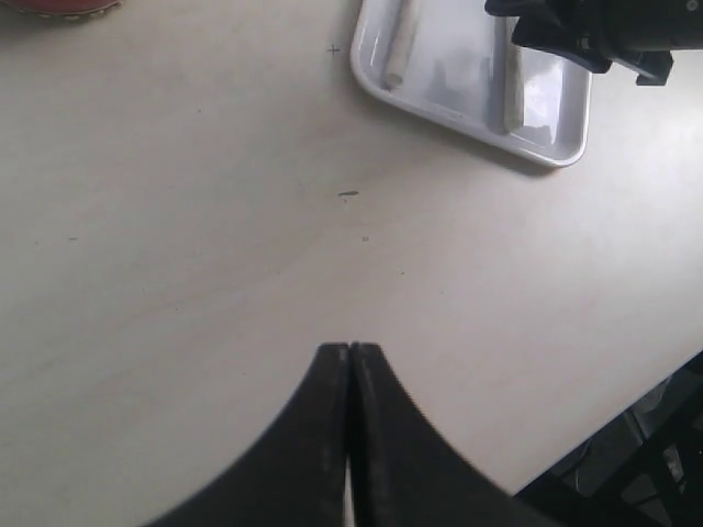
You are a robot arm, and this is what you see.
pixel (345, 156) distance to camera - 362 mm
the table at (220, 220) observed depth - 325 mm
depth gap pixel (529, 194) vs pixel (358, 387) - 305 mm
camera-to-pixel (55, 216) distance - 298 mm
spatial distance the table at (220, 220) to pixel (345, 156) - 94 mm
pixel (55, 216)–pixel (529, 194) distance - 312 mm
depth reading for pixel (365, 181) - 362 mm
